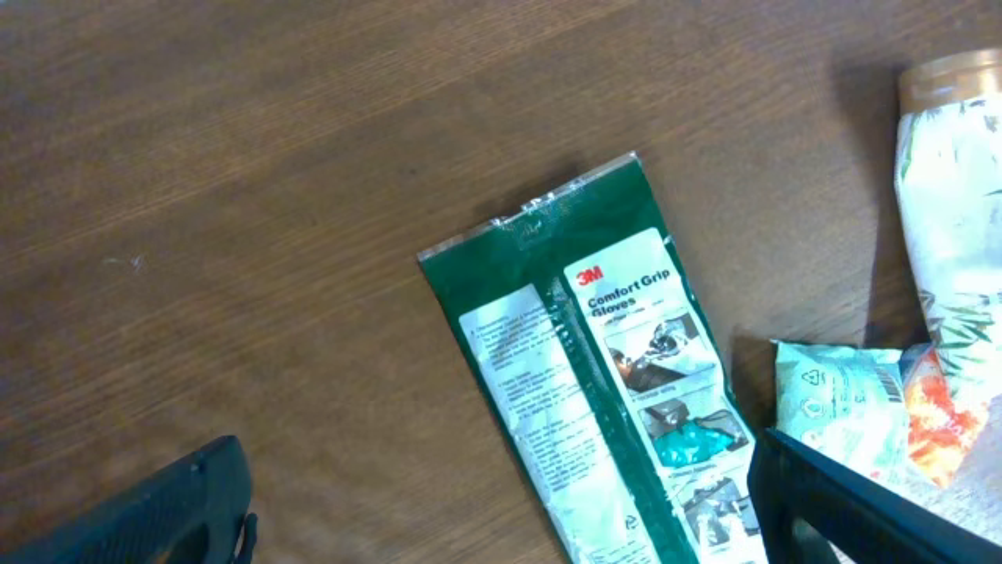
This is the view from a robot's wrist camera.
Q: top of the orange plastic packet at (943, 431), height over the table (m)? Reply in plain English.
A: It reaches 0.030 m.
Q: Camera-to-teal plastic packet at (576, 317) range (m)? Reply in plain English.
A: 0.302 m from the camera.
